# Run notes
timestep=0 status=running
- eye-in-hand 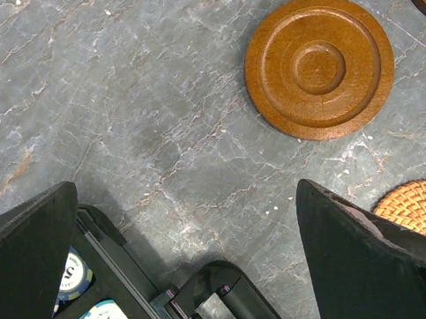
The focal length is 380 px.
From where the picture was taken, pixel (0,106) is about 30.9 cm away.
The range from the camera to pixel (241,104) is 30.2 cm.
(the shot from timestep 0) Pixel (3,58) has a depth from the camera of 30.8 cm.
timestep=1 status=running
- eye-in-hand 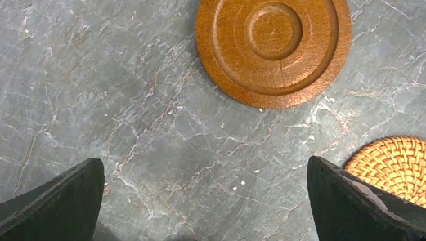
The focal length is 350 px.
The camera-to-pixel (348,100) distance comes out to 26.2 cm.
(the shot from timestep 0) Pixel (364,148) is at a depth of 30.0 cm.
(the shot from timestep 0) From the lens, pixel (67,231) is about 13.6 cm away.
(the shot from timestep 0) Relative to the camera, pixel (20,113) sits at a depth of 30.9 cm.
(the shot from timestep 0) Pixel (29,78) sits 30.8 cm from the camera.
